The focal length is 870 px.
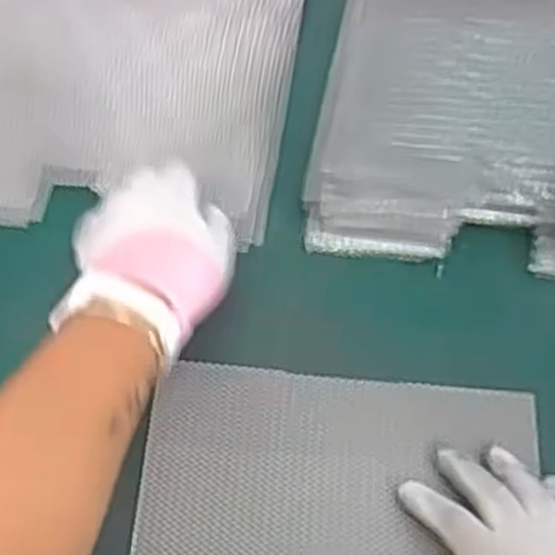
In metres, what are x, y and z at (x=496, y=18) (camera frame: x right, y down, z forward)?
(0.162, -0.190, 0.709)

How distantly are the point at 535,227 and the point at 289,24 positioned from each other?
27.6 cm

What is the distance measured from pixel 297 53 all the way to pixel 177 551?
1.413 feet

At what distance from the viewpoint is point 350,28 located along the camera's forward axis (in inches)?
29.59

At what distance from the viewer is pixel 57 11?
73.4 cm

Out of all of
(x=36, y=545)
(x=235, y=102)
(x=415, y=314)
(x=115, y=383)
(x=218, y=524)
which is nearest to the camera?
(x=36, y=545)

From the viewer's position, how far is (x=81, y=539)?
37.7 cm

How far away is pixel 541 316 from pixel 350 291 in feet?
0.441

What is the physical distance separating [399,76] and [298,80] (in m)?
0.092

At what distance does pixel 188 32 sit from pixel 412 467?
0.413 metres

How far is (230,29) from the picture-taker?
2.492 ft

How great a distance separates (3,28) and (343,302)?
35.6 cm

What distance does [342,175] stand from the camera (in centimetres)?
62.6

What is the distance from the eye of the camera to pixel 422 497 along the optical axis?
0.509m

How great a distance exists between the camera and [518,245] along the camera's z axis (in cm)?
64.2

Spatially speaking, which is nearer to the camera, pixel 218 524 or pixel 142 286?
pixel 142 286

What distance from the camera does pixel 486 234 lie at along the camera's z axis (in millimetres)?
643

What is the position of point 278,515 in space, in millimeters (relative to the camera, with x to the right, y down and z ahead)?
(1, 148, 530)

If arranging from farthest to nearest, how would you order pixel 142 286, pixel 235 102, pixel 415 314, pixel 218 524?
1. pixel 235 102
2. pixel 415 314
3. pixel 218 524
4. pixel 142 286

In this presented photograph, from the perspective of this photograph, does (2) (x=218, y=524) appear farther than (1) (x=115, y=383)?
Yes

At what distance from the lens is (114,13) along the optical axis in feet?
2.454

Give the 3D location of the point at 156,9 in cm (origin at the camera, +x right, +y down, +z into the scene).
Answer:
(-10.2, -22.1, 76.0)
